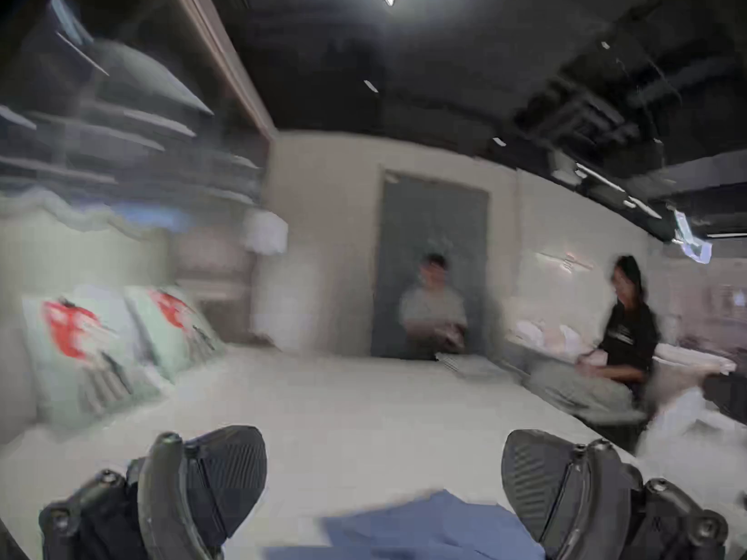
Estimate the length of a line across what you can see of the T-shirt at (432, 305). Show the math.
Actual size: about 52.1 cm
Opposite edges: (400, 305), (463, 306)
Size in the image = sqrt((463 - 400)^2 + (306 - 305)^2) = 63 px
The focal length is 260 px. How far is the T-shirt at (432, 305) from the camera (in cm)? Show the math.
Depth = focal length * actual size / size in the image = 260 * 52.1 / 63 = 215.0 cm
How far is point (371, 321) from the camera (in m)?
2.946
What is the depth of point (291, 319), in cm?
282.3
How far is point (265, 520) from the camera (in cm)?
30.0
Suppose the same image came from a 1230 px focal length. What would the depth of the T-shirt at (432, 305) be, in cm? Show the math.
Depth = focal length * actual size / size in the image = 1230 * 52.1 / 63 = 1017.2 cm
